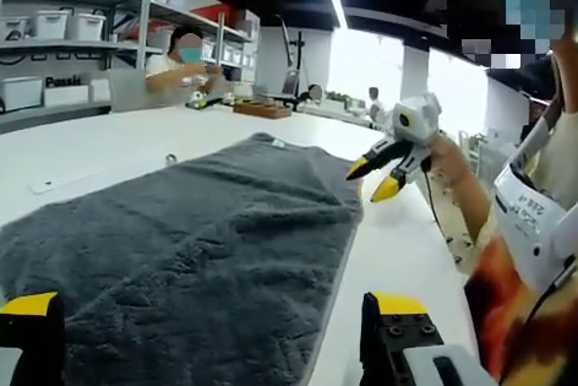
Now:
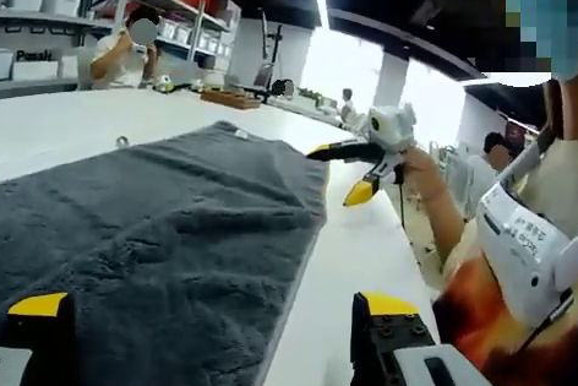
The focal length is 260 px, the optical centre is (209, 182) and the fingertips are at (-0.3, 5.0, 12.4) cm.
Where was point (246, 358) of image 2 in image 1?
[306, 327]
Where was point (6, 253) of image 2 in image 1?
[87, 259]
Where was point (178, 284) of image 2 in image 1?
[244, 274]
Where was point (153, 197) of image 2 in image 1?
[211, 206]
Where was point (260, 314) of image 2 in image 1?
[313, 294]
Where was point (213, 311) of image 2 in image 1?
[275, 294]
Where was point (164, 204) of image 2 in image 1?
[222, 210]
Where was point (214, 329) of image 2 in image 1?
[278, 306]
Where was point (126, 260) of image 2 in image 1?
[199, 257]
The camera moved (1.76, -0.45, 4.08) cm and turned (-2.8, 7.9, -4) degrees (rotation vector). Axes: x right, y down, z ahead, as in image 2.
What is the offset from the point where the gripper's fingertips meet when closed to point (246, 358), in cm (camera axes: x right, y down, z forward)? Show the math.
Match in image 1: (306, 327)
Lens distortion: noticeable, but triangulation still works here
With the camera's turn undone = (306, 327) rotated by (2.8, -7.9, 4) degrees = (256, 311)
Shift in y = 311 - 358 = -47 px
Pixels from centre = 311 - 182 = 129 px
Depth = (focal length * move down - pixels from centre * move ahead) / shift = (260 * (-0.45) - 129 * 4.08) / (-47) = (-117 - 526.32) / (-47) = -643.32 / (-47) = 13.7 cm
Right of the camera ~ 2.4 cm
Down from the camera ~ 11.2 cm
From the fingertips = (right, down, depth) - fingertips = (2.4, 11.2, 13.7) - (-0.3, 5.0, 12.4) = (2.7, 6.2, 1.3) cm
Is that point where the fingertips would close? no
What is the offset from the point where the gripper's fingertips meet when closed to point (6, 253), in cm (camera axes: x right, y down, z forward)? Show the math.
Match in image 1: (87, 259)
Lens distortion: too large to triangulate
Depth ~ 15.1 cm
Right of the camera ~ -15.8 cm
Down from the camera ~ 5.5 cm
From the fingertips = (right, down, depth) - fingertips = (-15.8, 5.5, 15.1) - (-0.3, 5.0, 12.4) = (-15.5, 0.5, 2.7) cm
Is that point where the fingertips would close? no
